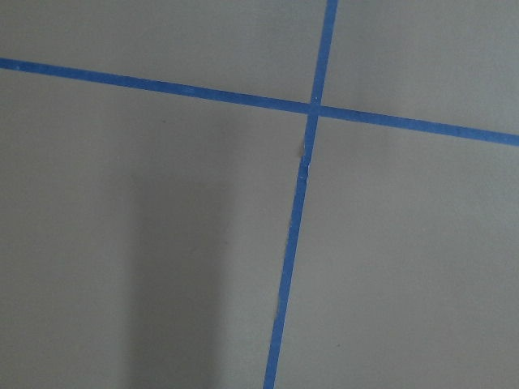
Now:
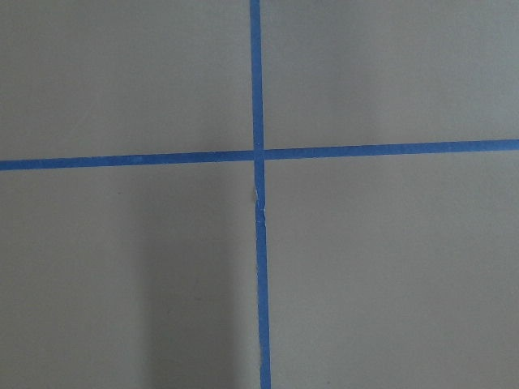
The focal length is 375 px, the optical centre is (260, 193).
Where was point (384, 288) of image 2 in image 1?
[411, 265]
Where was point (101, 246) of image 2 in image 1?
[137, 172]
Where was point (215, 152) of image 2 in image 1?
[270, 98]
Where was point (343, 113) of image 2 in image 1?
[407, 83]
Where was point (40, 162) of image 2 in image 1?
[87, 73]
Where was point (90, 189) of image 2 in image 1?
[134, 111]
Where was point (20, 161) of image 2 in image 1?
[66, 68]
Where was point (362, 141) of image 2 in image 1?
[420, 116]
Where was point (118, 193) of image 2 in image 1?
[163, 121]
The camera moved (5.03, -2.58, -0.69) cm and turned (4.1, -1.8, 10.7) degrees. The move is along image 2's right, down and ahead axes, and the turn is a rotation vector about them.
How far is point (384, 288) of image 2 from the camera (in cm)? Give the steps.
Match in image 1: (411, 265)
Lens distortion: small
Without the rotation = (411, 265) rotated by (-4.1, 1.8, -10.7) degrees = (441, 263)
Shift in x = 441 − 384 = 57 px
Pixels from centre = 441 − 260 = 181 px
Depth = (focal length × move right − pixels from centre × move ahead) / shift = (375 × 5.03 − 181 × (-0.69)) / 57 = (1886.25 − (-124.89)) / 57 = 2011.14 / 57 = 35.3 cm
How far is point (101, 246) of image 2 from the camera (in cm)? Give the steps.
Match in image 1: (137, 172)
Lens distortion: small
Without the rotation = (137, 172) rotated by (-4.1, 1.8, -10.7) degrees = (151, 221)
Shift in x = 151 − 101 = 50 px
Pixels from centre = 151 − 260 = -109 px
Depth = (focal length × move right − pixels from centre × move ahead) / shift = (375 × 5.03 − (-109) × (-0.69)) / 50 = (1886.25 − 75.21) / 50 = 1811.04 / 50 = 36.2 cm
